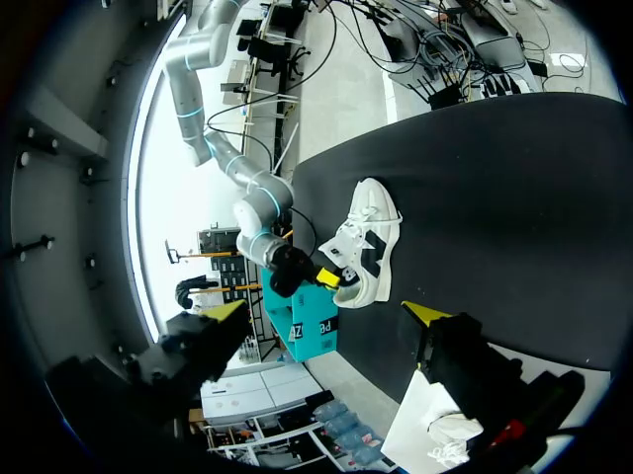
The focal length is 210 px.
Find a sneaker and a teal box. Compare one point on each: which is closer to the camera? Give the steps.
Sneaker: at (361, 246), depth ~ 41.7 cm
Teal box: at (304, 318), depth ~ 58.7 cm
Comparison: 41.7 < 58.7
Closer: sneaker
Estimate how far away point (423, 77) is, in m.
0.767
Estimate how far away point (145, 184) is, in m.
2.297
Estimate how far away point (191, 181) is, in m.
2.666
